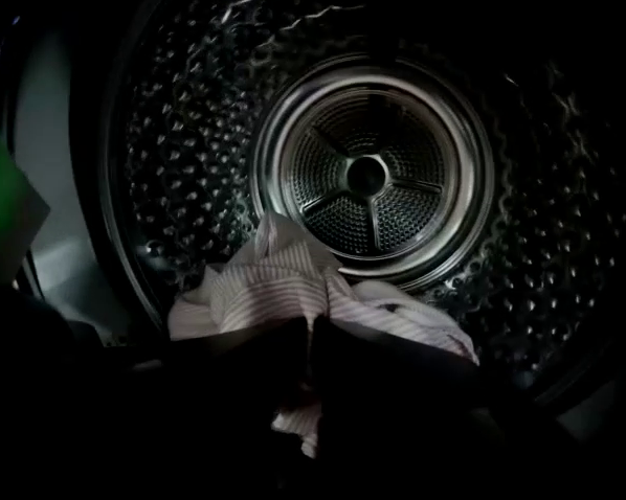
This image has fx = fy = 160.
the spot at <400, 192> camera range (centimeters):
28.0
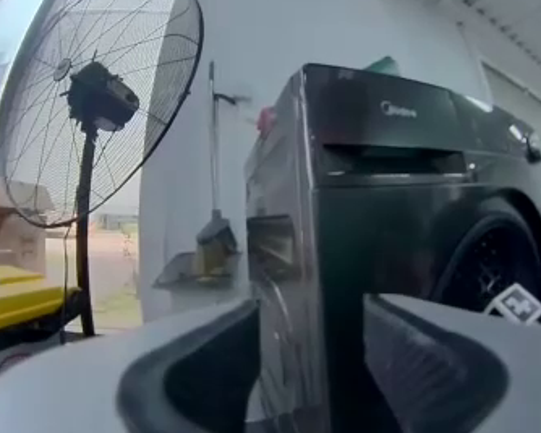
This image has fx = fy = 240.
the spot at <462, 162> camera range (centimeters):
24.2
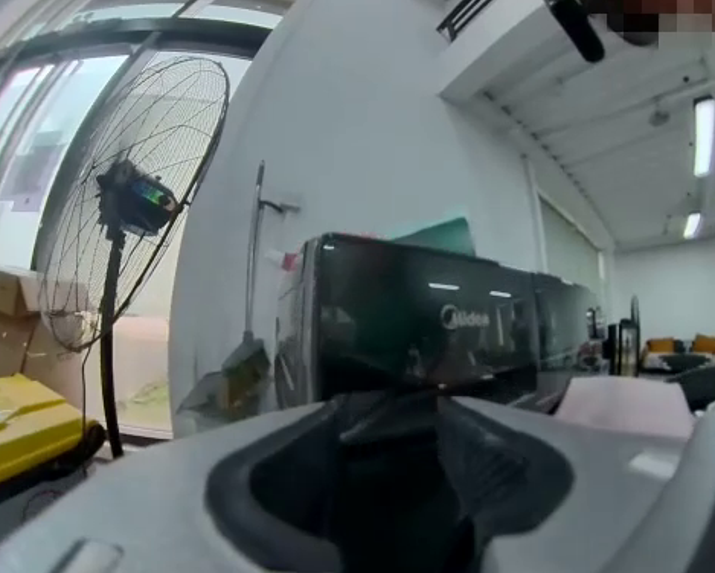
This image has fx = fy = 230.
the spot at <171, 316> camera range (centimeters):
68.1
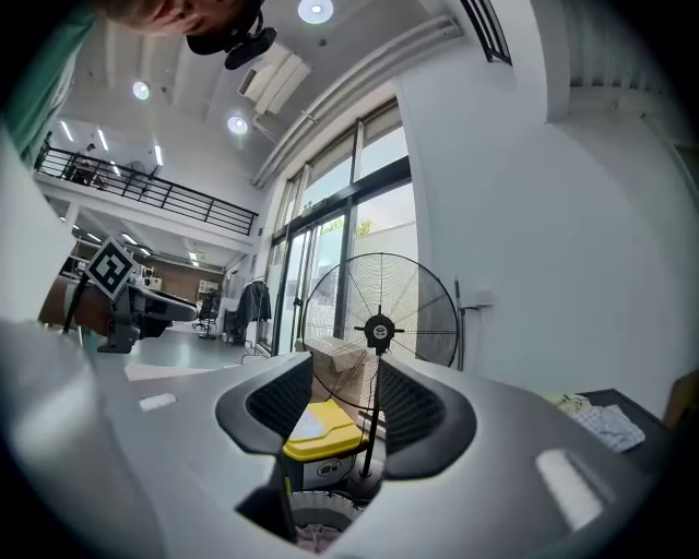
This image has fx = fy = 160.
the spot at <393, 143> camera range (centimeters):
183.4
